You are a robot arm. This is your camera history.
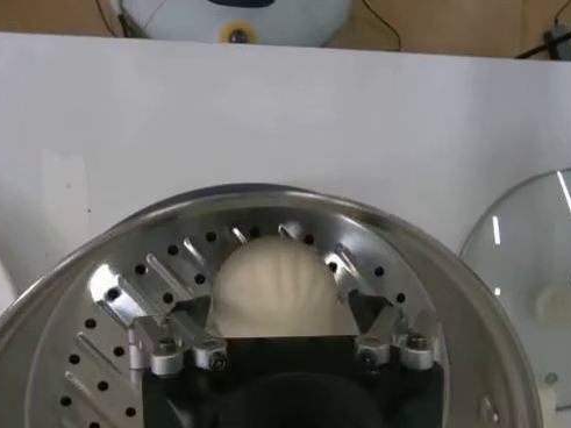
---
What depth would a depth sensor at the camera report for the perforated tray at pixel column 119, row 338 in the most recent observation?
About 0.234 metres
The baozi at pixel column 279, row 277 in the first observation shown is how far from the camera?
About 0.232 metres
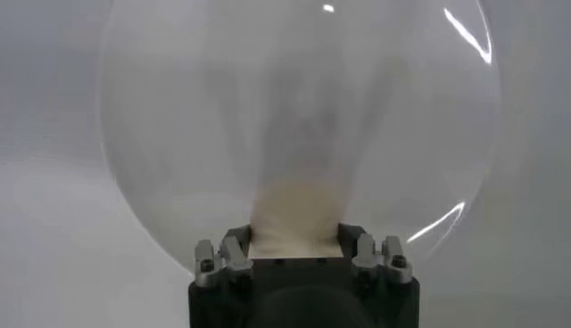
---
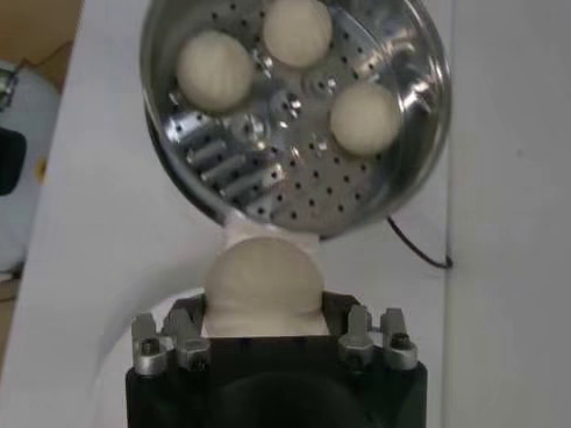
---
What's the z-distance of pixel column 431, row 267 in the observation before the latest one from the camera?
About 0.283 metres
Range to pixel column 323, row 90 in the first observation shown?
About 0.394 metres
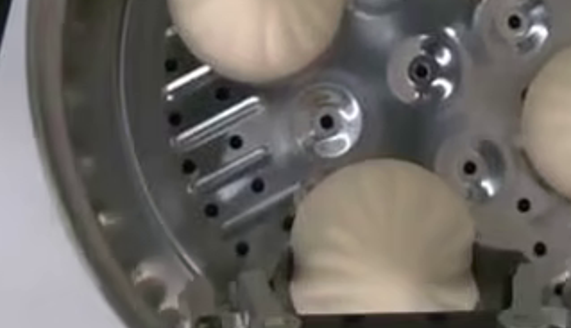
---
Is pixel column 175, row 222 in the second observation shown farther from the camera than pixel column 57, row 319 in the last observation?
Nope
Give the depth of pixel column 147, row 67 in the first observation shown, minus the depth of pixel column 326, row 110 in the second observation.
0.108 metres
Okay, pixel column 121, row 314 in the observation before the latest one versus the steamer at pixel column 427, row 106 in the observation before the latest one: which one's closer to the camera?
The steamer at pixel column 427, row 106 in the observation before the latest one
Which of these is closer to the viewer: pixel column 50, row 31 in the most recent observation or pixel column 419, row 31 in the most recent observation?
Pixel column 50, row 31 in the most recent observation
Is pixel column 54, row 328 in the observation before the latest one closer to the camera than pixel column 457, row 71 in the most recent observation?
Nope
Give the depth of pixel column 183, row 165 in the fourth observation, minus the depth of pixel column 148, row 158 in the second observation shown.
0.053 metres
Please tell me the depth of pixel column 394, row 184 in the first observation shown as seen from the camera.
About 0.418 metres
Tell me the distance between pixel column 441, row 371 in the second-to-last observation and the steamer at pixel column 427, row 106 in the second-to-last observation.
About 0.392 metres
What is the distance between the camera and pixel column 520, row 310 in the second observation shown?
About 0.300 metres
